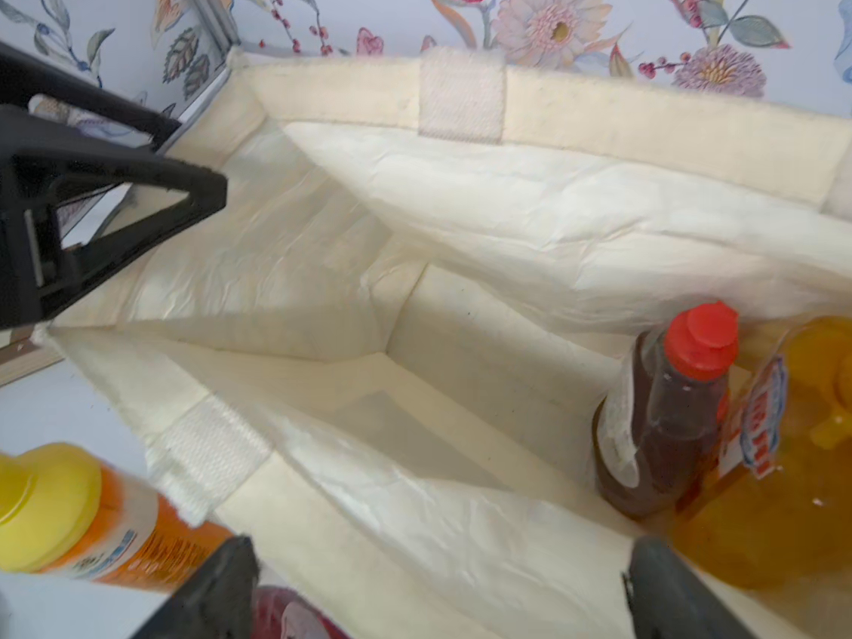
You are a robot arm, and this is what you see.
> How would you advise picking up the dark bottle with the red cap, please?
Grip its body gently, keeping it upright.
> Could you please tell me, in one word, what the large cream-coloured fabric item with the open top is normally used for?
Carrying
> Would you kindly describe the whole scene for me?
An open cream-coloured bag holds a dark bottle with a red cap and a larger bottle of amber liquid. An orange bottle with a yellow cap lies outside it on a white surface, near a partly hidden dark red item. Black gripper parts show at the edges, and there is a floral pattern in the background.
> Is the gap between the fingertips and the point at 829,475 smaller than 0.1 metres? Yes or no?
no
